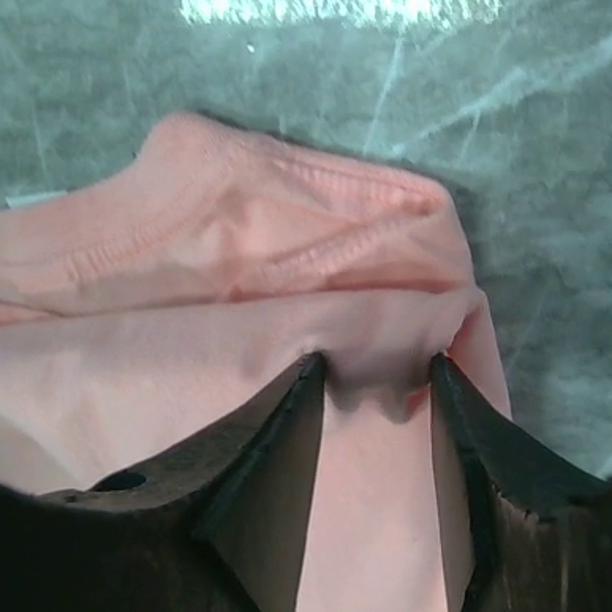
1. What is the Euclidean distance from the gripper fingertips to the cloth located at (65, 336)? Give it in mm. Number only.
114
